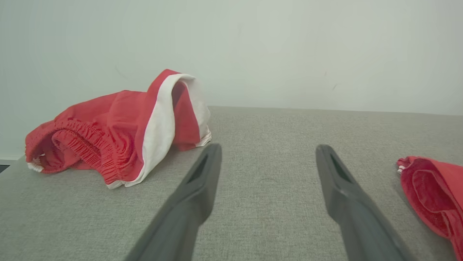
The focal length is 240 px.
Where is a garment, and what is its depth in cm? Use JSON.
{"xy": [111, 135], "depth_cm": 27.7}
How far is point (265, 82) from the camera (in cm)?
65.3
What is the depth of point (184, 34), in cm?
59.2
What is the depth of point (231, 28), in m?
0.588
